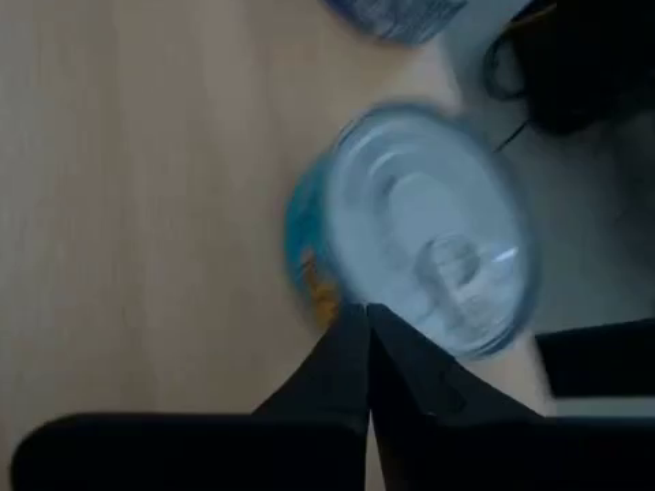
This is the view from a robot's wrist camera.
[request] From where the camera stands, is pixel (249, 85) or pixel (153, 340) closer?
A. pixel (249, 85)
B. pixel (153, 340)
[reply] B.
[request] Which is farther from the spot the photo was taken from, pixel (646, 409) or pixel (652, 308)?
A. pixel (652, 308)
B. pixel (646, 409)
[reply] A.
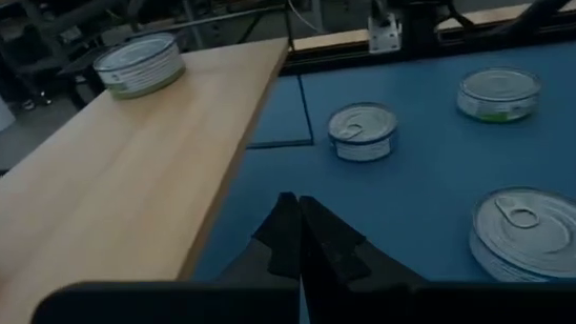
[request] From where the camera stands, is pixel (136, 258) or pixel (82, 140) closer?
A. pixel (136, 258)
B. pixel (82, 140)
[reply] A.
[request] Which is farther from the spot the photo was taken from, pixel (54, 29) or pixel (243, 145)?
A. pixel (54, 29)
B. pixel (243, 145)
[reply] A.
